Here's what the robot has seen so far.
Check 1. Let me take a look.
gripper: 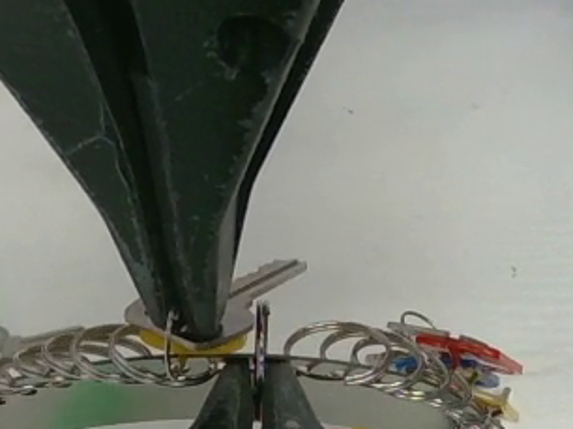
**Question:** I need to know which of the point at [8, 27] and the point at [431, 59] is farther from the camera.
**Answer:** the point at [431, 59]

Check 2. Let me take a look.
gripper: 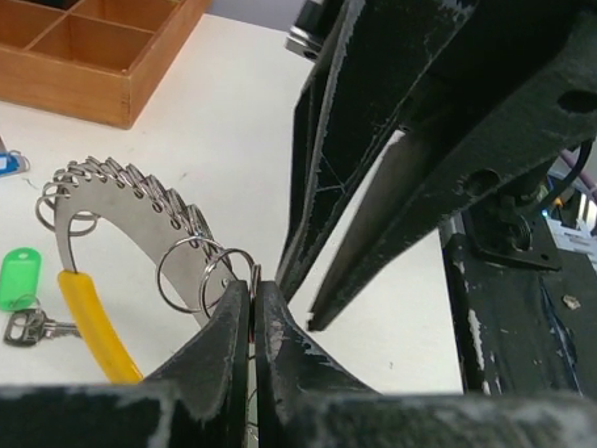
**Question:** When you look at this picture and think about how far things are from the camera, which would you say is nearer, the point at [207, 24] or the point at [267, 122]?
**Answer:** the point at [267, 122]

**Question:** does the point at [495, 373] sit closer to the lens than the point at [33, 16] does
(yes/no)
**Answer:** yes

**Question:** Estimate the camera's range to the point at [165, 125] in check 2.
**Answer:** 43.8 cm

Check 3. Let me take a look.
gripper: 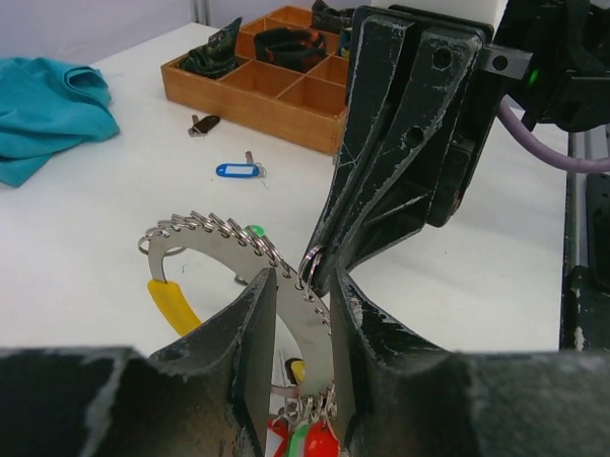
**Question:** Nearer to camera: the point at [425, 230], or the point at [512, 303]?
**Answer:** the point at [512, 303]

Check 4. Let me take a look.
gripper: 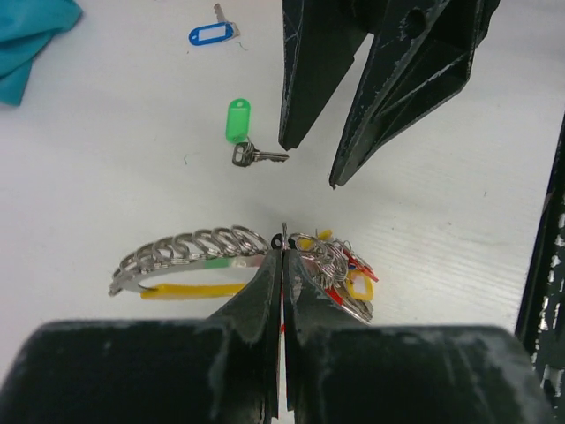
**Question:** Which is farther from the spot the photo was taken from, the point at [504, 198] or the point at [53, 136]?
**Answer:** the point at [53, 136]

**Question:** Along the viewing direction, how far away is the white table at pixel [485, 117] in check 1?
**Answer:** 32.2 cm

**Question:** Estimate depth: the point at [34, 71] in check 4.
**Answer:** 38.4 cm

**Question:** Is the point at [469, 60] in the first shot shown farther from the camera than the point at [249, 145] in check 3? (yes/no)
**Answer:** no

